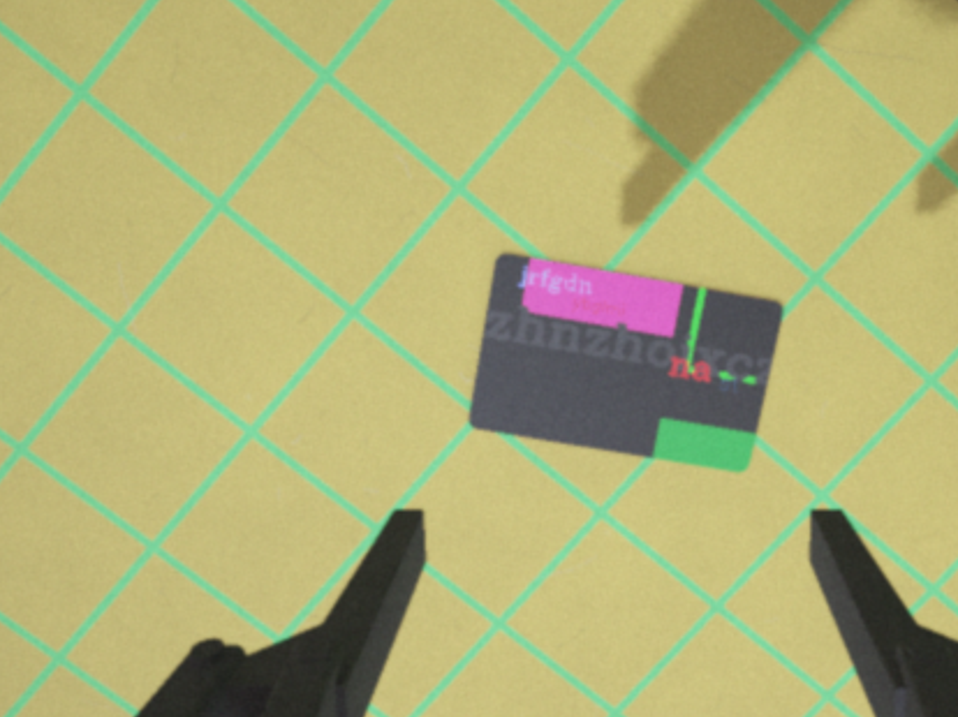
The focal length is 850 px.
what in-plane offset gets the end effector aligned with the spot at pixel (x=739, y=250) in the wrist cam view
right: 3.6 cm, up: 3.8 cm

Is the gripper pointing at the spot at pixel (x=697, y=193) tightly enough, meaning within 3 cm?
no

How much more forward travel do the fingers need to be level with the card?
roughly 9.0 cm

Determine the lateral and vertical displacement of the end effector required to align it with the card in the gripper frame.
right: 0.3 cm, up: 0.5 cm

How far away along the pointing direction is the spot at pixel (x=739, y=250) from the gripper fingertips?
roughly 9.4 cm

